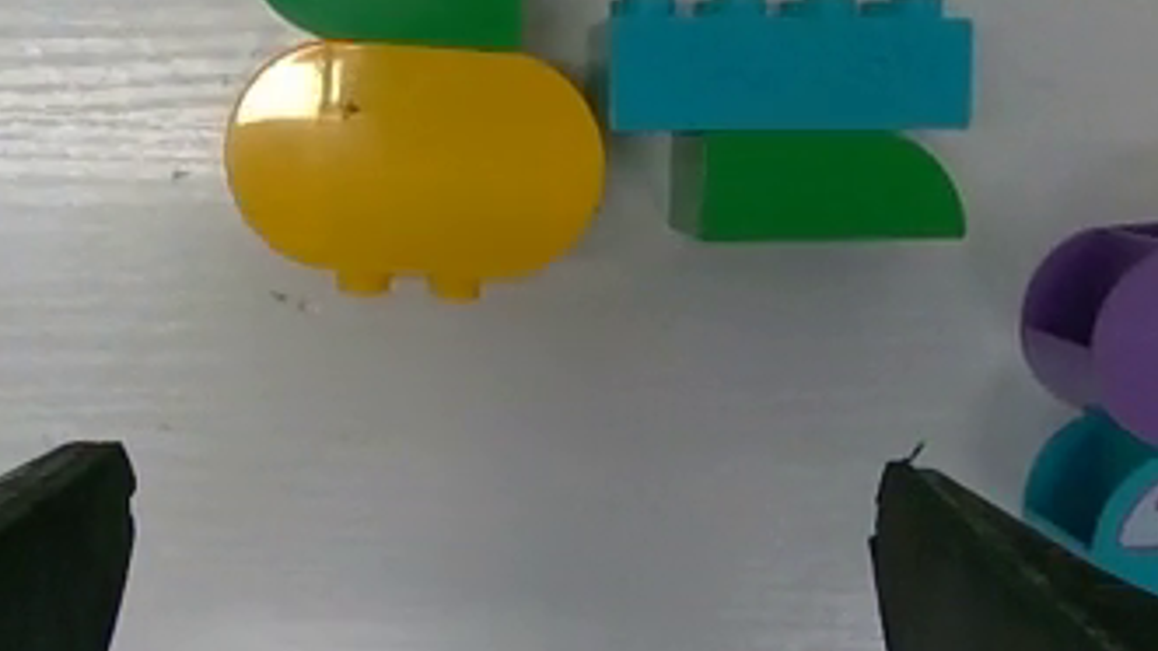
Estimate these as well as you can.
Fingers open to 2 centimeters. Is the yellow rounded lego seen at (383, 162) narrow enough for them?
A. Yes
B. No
B. No
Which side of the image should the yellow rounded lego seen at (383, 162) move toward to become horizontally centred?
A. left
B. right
B. right
